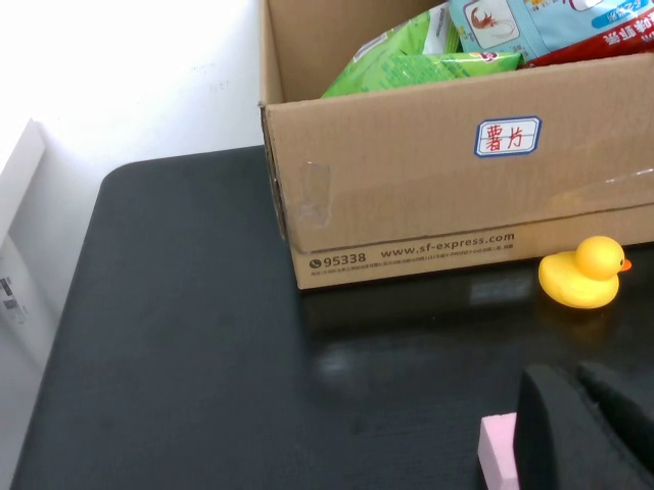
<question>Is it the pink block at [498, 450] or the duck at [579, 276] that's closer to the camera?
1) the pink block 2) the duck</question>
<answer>1)</answer>
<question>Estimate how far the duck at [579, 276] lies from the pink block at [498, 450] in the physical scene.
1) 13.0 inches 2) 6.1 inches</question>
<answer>2)</answer>
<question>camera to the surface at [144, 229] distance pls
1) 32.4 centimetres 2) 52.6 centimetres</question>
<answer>2)</answer>
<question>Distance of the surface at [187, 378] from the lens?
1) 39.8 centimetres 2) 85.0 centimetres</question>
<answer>1)</answer>
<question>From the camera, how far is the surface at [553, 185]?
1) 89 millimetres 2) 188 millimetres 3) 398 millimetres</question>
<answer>3)</answer>
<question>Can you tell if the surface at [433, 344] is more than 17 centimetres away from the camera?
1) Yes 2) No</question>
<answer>1)</answer>
